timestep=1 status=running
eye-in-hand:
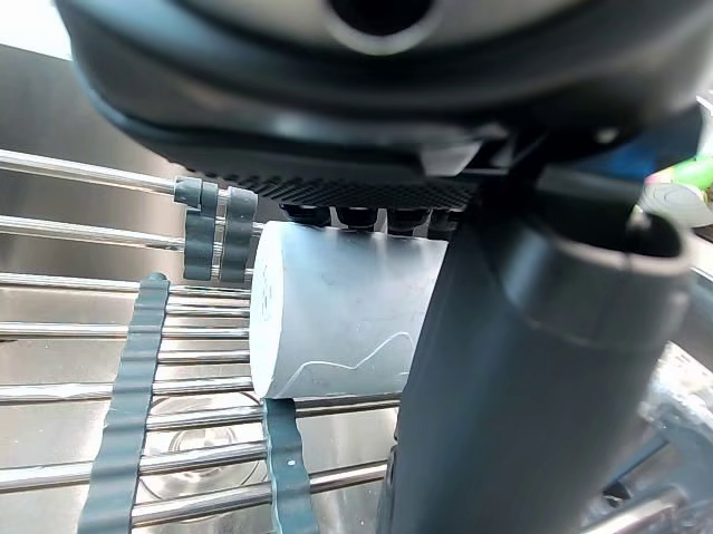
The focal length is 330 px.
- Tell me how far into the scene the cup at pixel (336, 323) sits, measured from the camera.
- 89 millimetres
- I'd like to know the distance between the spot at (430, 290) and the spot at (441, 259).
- 11 millimetres
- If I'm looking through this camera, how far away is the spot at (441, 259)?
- 99 millimetres
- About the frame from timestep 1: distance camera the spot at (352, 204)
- 75 millimetres
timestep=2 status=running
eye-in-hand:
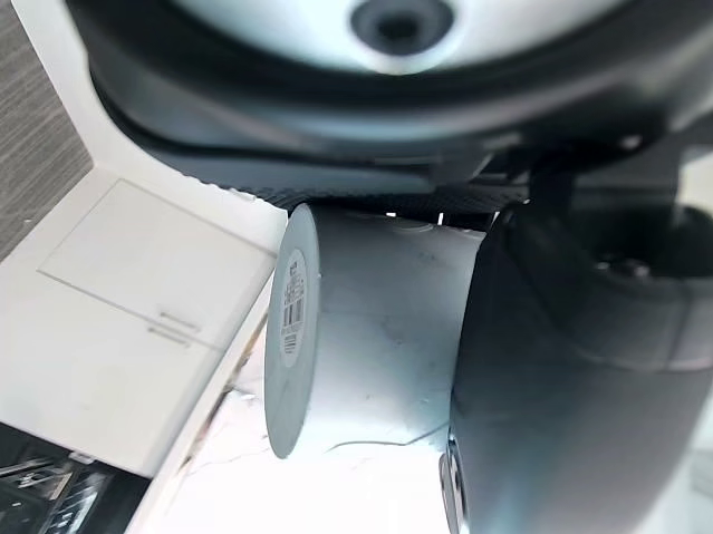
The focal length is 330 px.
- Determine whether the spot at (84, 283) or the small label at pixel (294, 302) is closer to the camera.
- the small label at pixel (294, 302)
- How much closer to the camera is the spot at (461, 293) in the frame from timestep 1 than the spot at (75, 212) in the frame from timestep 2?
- 1141 millimetres
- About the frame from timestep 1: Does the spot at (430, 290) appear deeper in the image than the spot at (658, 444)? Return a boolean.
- false
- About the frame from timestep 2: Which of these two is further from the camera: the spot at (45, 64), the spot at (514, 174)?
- the spot at (45, 64)
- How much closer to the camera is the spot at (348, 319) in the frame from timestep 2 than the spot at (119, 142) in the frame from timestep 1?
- 204 millimetres
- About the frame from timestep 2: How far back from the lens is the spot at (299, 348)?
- 75 millimetres
